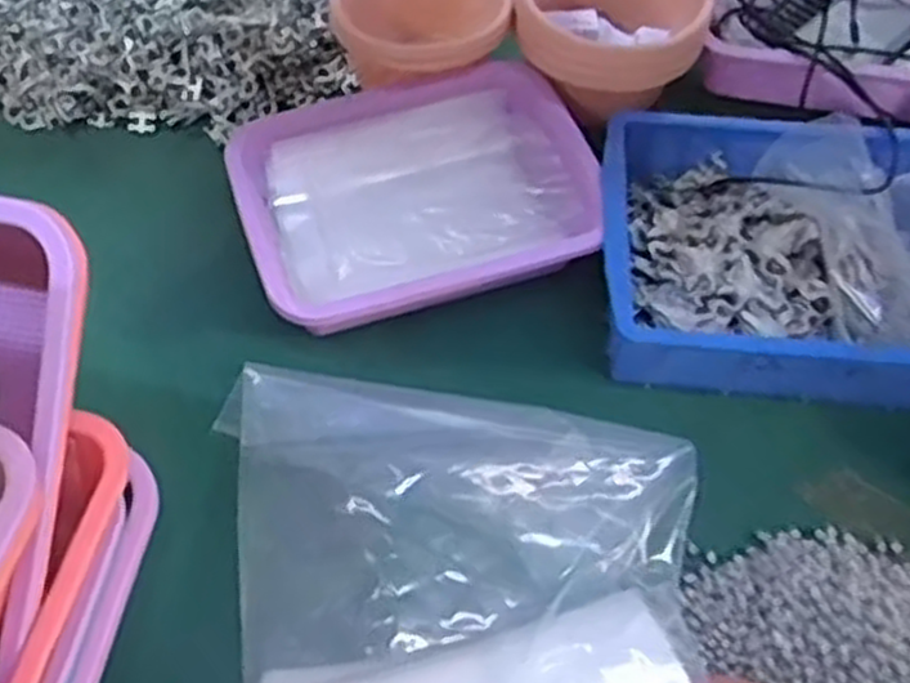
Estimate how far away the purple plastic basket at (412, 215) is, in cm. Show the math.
Endpoints: (245, 242), (589, 148)
True span ≈ 28.5 cm
Span in the image = √((589 − 245)² + (242 − 148)²) = 357 px
Focal length ≈ 970 px
Distance = focal length × true span ÷ span in the image = 970 × 28.5 ÷ 357 = 77.4 cm
